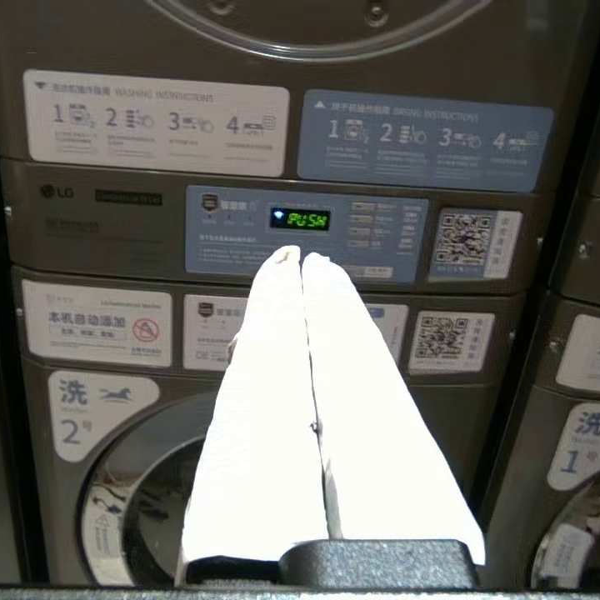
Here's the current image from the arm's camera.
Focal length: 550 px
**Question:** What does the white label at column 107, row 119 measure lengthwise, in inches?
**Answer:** In the real world, the longest dimension of the white label at column 107, row 119 is about 11.1 inches.

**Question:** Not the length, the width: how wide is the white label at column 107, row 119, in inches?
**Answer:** In reality, the white label at column 107, row 119 is 3.7 inches wide.

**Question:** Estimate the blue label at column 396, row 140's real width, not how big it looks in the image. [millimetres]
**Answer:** Width-wise, the blue label at column 396, row 140 comes in at 93 millimetres.

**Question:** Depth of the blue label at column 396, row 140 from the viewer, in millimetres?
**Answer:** The blue label at column 396, row 140 is at a depth of 608 millimetres.

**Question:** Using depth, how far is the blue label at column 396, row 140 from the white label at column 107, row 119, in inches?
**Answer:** The blue label at column 396, row 140 and the white label at column 107, row 119 sit about 12.4 inches from each other.

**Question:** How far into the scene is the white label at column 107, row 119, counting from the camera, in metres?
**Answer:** The white label at column 107, row 119 is at a depth of 0.595 metres.

